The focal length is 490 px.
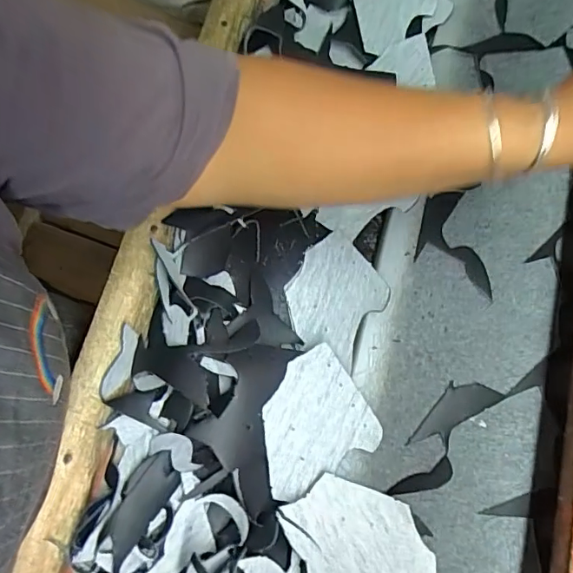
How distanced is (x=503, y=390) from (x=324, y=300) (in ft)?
0.595

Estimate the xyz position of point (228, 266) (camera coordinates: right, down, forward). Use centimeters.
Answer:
(-5.5, -1.9, 46.8)

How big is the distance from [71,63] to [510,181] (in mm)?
422

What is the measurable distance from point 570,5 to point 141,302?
0.557 metres

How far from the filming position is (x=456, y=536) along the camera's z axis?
1.360ft

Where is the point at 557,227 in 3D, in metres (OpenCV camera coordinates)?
(0.271, -0.059, 0.495)

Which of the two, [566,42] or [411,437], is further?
[566,42]

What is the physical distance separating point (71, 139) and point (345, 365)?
299 millimetres

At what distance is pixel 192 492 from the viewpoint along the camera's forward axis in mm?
424

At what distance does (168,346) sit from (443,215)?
28.9 cm

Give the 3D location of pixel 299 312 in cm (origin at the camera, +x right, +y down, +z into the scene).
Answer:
(1.2, 2.6, 48.4)

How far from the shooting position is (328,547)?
0.397 m

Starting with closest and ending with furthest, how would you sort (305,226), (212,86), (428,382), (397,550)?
(212,86)
(397,550)
(428,382)
(305,226)

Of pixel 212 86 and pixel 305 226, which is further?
pixel 305 226

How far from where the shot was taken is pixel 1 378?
0.236 meters

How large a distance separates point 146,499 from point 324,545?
0.149 m

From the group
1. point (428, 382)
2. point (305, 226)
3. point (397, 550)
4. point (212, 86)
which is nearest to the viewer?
point (212, 86)

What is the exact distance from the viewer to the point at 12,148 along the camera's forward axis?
0.230 m

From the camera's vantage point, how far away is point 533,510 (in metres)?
0.418

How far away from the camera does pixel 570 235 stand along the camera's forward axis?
0.487 meters

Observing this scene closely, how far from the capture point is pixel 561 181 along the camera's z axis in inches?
19.94

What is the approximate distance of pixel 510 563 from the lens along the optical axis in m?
0.416
